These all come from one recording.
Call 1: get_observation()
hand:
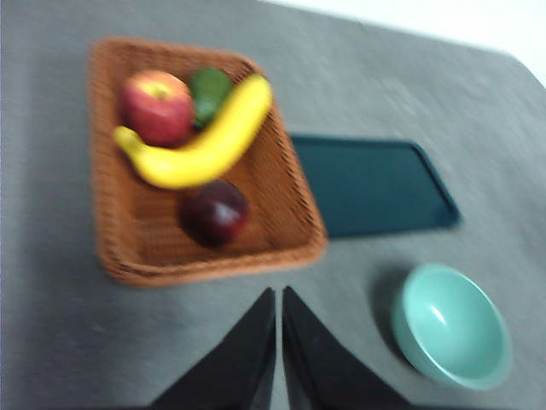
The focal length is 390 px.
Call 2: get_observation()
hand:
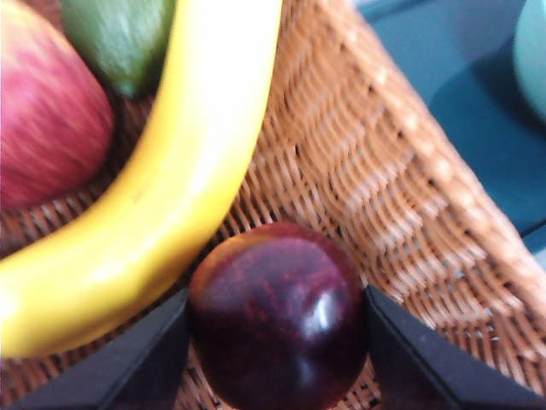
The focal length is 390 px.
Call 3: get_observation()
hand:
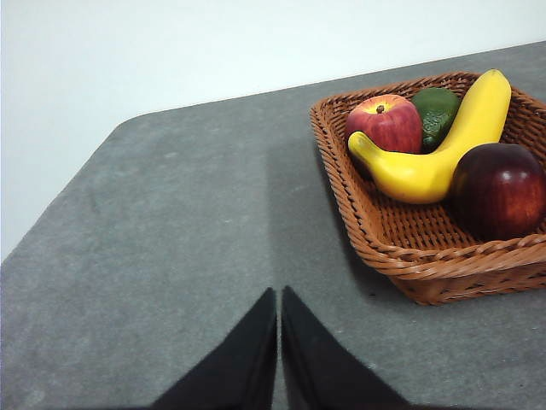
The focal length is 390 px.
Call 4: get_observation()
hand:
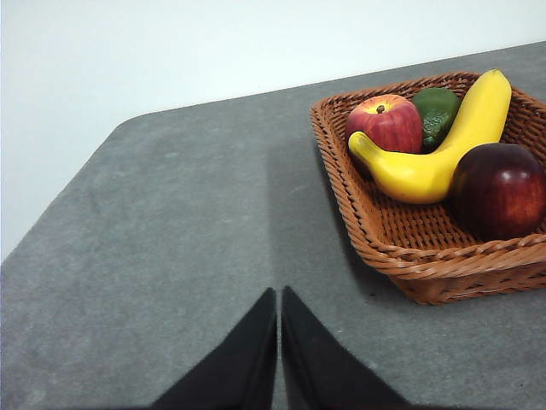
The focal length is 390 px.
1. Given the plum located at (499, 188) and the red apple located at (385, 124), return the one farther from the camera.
red apple
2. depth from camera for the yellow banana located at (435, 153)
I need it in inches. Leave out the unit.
12.3
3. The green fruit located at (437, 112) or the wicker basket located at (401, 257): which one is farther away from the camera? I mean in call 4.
green fruit
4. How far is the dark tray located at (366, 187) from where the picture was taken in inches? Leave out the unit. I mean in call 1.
20.5
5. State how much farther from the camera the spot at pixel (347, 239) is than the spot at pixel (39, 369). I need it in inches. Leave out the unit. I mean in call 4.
2.4
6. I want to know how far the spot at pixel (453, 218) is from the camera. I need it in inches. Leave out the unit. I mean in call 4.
11.9
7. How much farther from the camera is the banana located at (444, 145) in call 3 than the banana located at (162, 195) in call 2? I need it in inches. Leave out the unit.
7.6
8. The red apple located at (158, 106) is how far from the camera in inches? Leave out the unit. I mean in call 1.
14.4
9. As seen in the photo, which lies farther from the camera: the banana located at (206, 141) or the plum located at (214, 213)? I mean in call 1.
banana
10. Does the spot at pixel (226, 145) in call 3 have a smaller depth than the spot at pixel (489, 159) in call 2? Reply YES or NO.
NO
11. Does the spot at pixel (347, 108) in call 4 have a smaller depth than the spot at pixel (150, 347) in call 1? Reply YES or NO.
NO
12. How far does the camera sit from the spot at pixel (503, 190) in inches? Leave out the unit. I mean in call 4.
9.8
